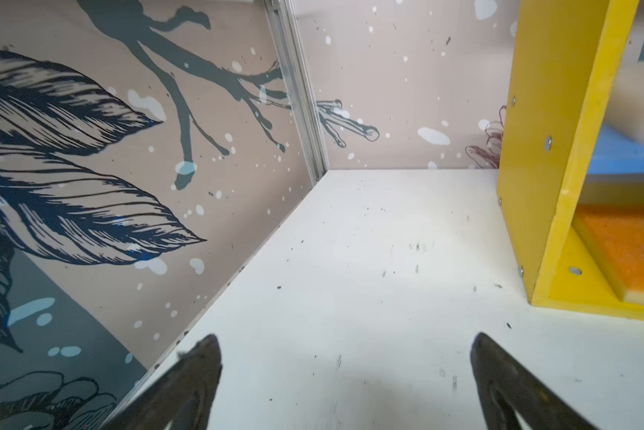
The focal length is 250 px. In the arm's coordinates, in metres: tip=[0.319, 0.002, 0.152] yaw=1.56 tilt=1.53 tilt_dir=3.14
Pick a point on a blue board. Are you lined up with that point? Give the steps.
Blue board: pixel (620, 156)
Spot straight below the gripper: below the image
Offset right in the image ~ 0.184 m
Offset up in the image ~ 0.094 m
Image right, in the arm's axes = (cos(yaw), sin(yaw)) = (cos(1.56), sin(1.56)) = (0.011, 1.000)
Image up, in the arm's axes = (-sin(yaw), cos(yaw)) = (-1.000, 0.011)
Move = offset right * image right + offset up * image up = 0.184 * (0.011, 1.000) + 0.094 * (-1.000, 0.011) = (-0.092, 0.185) m
Target = tip + move = (0.319, 0.002) + (-0.092, 0.185) = (0.227, 0.187) m
Length of the move = sqrt((-0.092)**2 + 0.185**2) = 0.207 m
Lined up (within 0.02 m)? 0.207 >= 0.02, so no
